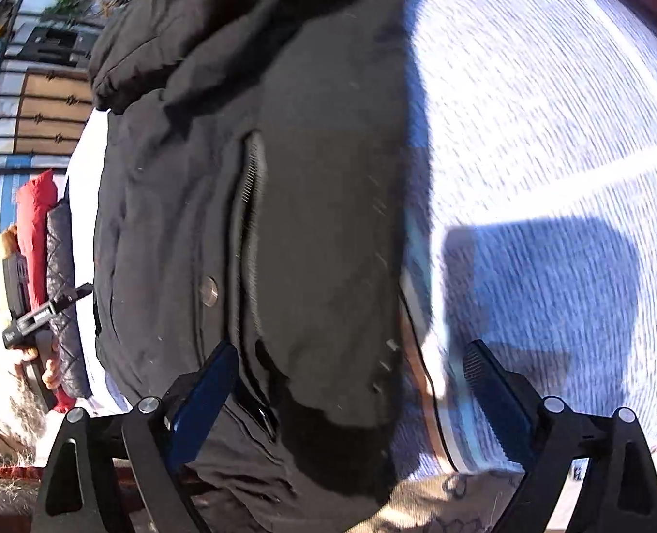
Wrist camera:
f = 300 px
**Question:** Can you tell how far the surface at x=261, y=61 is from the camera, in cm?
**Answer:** Looks like 12.6 cm.

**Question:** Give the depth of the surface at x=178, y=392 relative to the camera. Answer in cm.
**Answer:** Around 7.8 cm.

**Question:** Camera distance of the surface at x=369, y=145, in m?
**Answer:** Roughly 0.109 m from the viewpoint.

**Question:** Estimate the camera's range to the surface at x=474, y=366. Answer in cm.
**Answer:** I'd say 9.5 cm.

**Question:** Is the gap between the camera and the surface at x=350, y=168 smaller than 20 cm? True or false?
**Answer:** True

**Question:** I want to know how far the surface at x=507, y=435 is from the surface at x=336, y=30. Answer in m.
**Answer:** 0.176 m or so.

